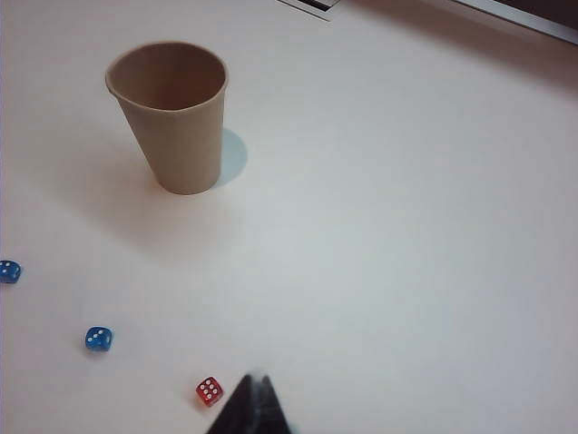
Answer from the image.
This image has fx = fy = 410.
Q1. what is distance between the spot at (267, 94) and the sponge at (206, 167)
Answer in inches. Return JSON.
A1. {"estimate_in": null}

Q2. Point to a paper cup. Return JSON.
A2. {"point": [174, 116]}

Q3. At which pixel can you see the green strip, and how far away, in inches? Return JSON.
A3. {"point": null, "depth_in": null}

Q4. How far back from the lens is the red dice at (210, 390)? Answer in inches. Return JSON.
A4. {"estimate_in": 9.3}

